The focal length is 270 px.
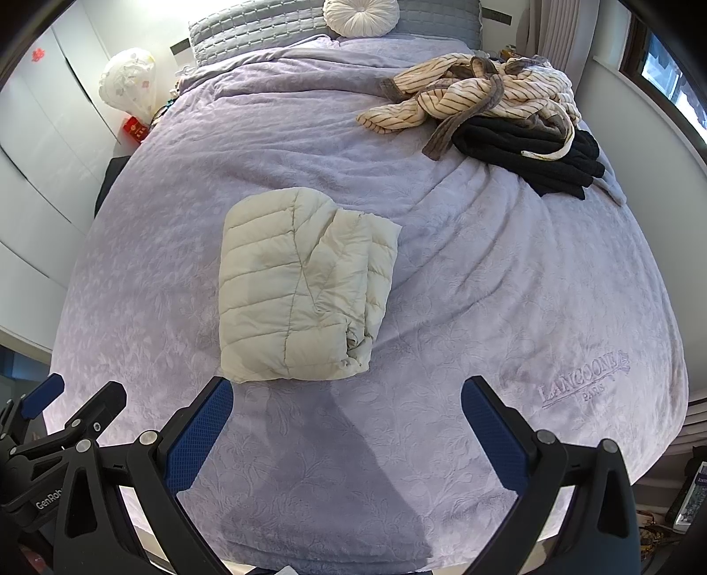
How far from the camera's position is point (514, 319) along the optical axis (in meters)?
0.355

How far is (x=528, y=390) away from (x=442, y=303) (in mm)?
187

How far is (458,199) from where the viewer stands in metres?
0.457

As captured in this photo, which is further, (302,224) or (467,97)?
(467,97)

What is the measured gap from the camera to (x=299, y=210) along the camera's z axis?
34.1 cm

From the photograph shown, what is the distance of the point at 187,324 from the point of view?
0.420 meters

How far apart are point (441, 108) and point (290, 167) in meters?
0.359

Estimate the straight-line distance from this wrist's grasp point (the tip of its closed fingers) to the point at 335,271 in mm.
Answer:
198

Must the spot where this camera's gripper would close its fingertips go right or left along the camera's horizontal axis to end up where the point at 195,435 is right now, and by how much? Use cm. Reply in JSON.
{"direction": "left", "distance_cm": 5.5}

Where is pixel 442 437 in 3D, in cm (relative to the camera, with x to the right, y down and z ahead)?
(12.5, 17.7, 30.5)

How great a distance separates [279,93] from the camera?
754 millimetres

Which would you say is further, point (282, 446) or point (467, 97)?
point (467, 97)

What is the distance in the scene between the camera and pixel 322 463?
307 mm

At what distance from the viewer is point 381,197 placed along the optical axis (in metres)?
0.485

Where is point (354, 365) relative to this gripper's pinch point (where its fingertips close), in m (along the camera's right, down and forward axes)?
(0.007, 0.032, 0.153)

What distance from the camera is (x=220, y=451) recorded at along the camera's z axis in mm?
321

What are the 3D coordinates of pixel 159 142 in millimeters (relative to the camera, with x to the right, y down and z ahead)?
(-750, -635, 755)

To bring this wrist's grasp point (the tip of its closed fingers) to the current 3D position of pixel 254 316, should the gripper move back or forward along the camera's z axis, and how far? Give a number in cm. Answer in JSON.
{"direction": "forward", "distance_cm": 18.2}

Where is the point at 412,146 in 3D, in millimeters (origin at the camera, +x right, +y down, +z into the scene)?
(153, -355, 542)

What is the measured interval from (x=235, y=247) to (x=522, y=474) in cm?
38.8

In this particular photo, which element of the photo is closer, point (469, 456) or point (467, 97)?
point (469, 456)

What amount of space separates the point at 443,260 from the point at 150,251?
0.615 metres

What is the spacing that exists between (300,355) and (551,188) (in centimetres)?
62.5

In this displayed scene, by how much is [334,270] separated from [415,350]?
15.9 centimetres

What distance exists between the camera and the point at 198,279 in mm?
456

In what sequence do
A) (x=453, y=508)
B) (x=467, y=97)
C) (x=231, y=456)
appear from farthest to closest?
(x=467, y=97) > (x=231, y=456) > (x=453, y=508)

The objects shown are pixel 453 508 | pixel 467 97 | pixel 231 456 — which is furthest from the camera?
pixel 467 97
